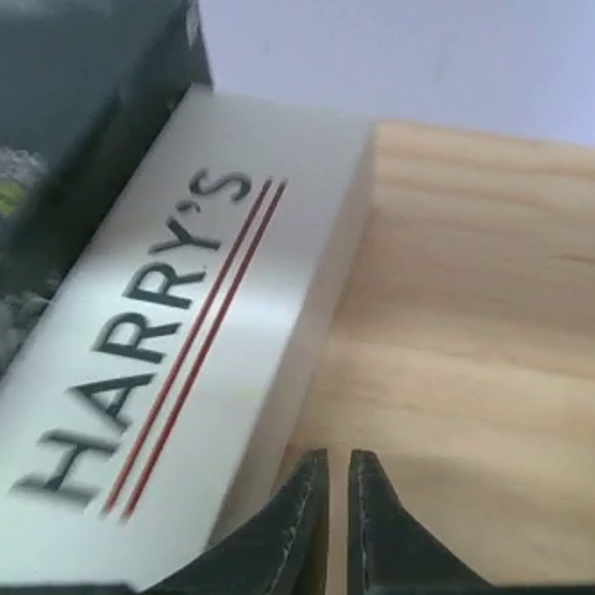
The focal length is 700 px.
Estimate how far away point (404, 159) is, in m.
0.234
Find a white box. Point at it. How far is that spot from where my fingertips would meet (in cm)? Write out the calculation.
Where the fingertips would meet: pixel (338, 468), depth ≈ 14.9 cm
White box: pixel (138, 424), depth ≈ 14.3 cm
Forward = object depth - fingertip depth = 14.3 - 14.9 = -0.6 cm
Right of the fingertips ≈ -4.1 cm
Down from the fingertips ≈ -1.0 cm
Straight-line distance = √(forward² + right² + down²) = √((-0.6)² + (-4.1)² + (-1.0)²) = 4.3 cm
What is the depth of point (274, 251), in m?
0.169
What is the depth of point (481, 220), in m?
0.221
